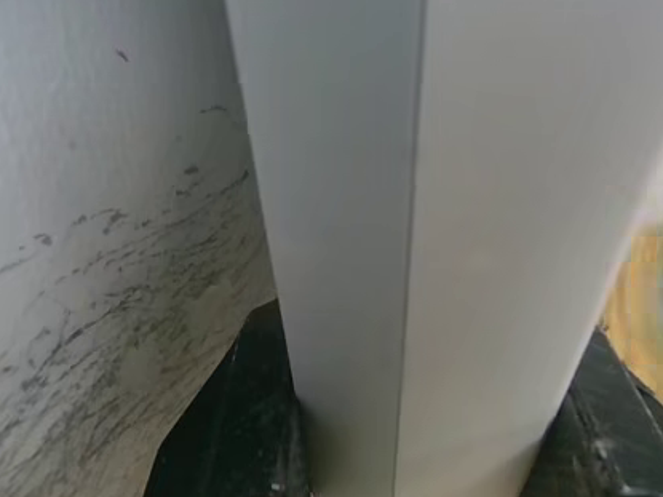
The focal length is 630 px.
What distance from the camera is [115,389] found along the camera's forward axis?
0.275 ft

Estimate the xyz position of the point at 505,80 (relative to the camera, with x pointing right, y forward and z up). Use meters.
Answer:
(0.013, 0.045, 0.012)

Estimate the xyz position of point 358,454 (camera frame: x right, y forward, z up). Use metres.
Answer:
(0.003, 0.068, -0.023)

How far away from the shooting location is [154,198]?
0.076 meters

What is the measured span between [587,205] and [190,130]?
4.7 centimetres

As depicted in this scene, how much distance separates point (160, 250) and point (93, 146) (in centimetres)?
1.8

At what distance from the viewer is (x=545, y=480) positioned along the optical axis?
0.069 m

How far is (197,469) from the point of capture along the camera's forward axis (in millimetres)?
61

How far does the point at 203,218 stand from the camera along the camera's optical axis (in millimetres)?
85

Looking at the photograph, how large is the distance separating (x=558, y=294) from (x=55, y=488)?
6.8 centimetres

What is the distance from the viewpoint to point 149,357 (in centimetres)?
8.7

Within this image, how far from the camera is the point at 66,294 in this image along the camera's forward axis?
0.232ft

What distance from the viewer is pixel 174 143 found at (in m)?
0.075

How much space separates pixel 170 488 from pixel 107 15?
45 mm

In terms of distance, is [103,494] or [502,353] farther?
[103,494]

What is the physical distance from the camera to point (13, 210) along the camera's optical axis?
0.062 m

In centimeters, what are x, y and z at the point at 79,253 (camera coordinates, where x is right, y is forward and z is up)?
(-2.8, 7.0, -0.1)

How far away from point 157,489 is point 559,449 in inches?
1.62

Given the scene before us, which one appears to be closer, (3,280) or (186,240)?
(3,280)

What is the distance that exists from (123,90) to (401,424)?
0.146 feet
